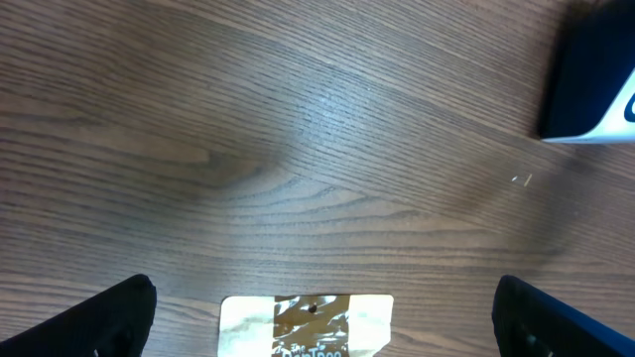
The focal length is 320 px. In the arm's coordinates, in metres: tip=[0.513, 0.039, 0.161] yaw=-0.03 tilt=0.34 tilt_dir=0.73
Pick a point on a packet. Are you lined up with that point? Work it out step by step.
Packet: at (303, 325)
Going straight down, the gripper lands at: (263, 175)
Error right in the picture: about 0.032 m
Error up in the picture: about -0.142 m
Picture right, in the arm's axes = (cos(yaw), sin(yaw)) = (cos(-0.03), sin(-0.03)) = (1.000, -0.030)
Picture up, in the arm's axes = (-sin(yaw), cos(yaw)) = (0.030, 1.000)
Move = error right * picture right + error up * picture up = 0.032 * (1.000, -0.030) + (-0.142) * (0.030, 1.000) = (0.028, -0.143) m
Target = tip + move = (0.513, 0.039) + (0.028, -0.143) = (0.541, -0.104) m
Distance to move = sqrt(0.028^2 + (-0.143)^2) = 0.146 m
Lined up (within 0.02 m)? 0.146 >= 0.02, so no
